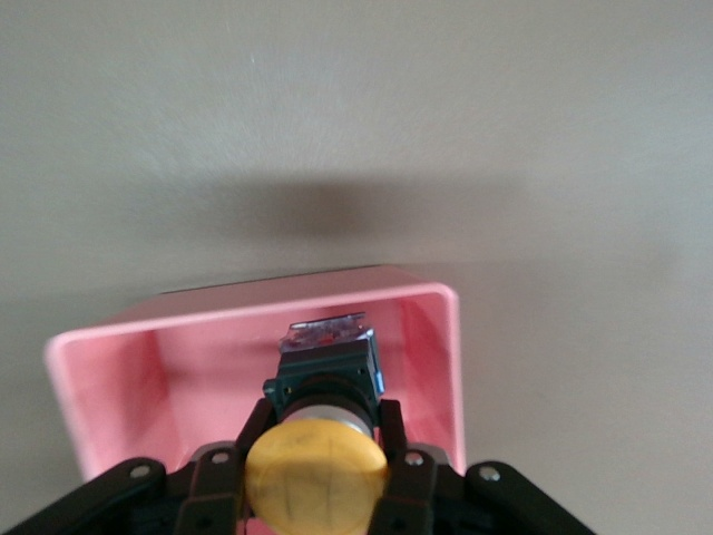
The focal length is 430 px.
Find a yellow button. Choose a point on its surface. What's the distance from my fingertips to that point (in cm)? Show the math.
Where the fingertips would meet: pixel (330, 426), depth ≈ 16.4 cm
Yellow button: pixel (315, 473), depth ≈ 10.7 cm
Ahead = object depth - fingertip depth = 10.7 - 16.4 = -5.7 cm
Right of the fingertips ≈ 0.0 cm
Down from the fingertips ≈ -0.9 cm
Total distance = sqrt(ahead^2 + right^2 + down^2) = sqrt((-5.7)^2 + 0.0^2 + (-0.9)^2) = 5.8 cm
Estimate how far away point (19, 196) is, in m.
0.204
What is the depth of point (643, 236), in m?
0.251
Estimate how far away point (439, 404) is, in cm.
20.0
